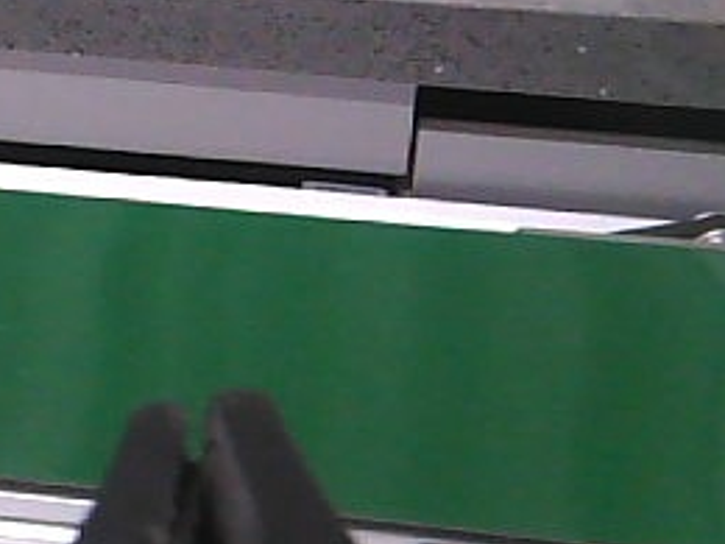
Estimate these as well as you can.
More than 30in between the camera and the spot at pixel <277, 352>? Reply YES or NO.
NO
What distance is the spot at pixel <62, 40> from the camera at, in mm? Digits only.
598
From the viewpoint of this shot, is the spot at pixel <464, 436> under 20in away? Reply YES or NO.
YES
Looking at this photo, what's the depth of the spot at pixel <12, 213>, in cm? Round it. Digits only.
43
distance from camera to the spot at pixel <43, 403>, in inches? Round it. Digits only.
14
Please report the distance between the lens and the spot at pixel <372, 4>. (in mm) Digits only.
586
